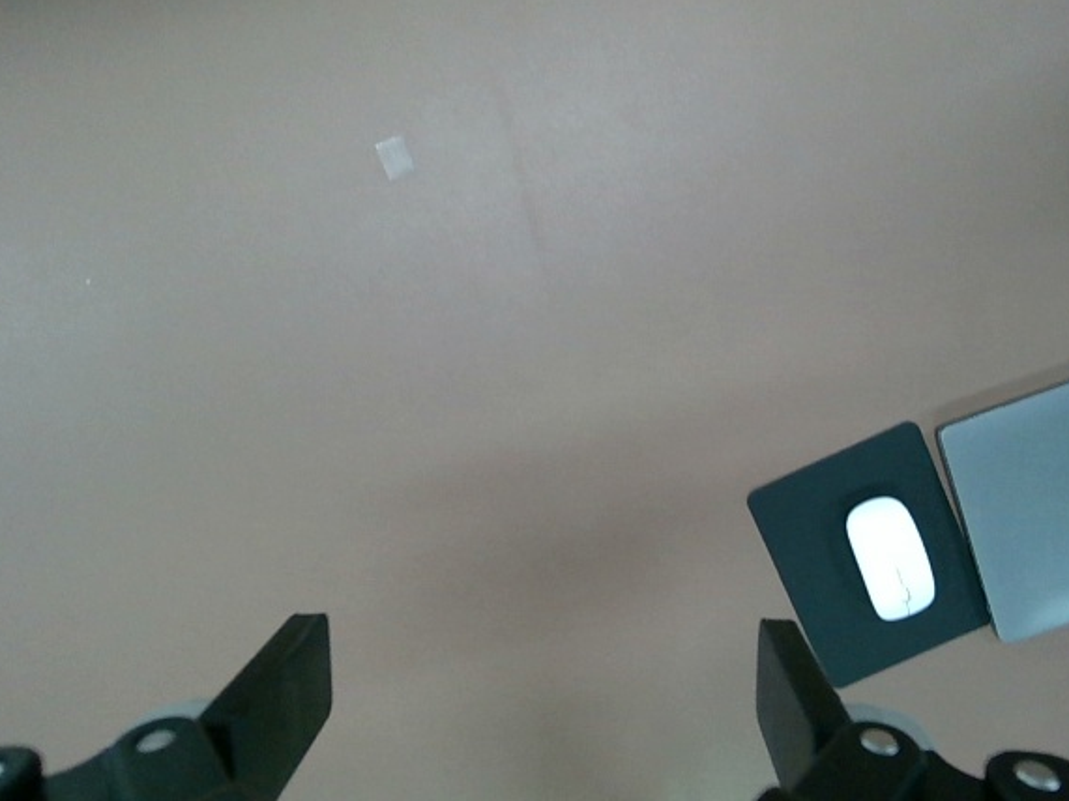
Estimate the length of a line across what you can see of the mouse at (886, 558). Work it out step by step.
True size ≈ 5.8 cm
Opposite edges: (860, 567), (924, 546)
Apparent size = sqrt((924 - 860)^2 + (567 - 546)^2) = 67 px
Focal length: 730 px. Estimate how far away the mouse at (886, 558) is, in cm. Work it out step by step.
Distance = focal length * true size / apparent size = 730 * 5.8 / 67 = 63.2 cm
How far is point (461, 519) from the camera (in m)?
0.63
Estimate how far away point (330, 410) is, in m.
0.62
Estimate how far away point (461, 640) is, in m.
0.65
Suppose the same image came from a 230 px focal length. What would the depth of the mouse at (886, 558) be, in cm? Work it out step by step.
Distance = focal length * true size / apparent size = 230 * 5.8 / 67 = 19.9 cm
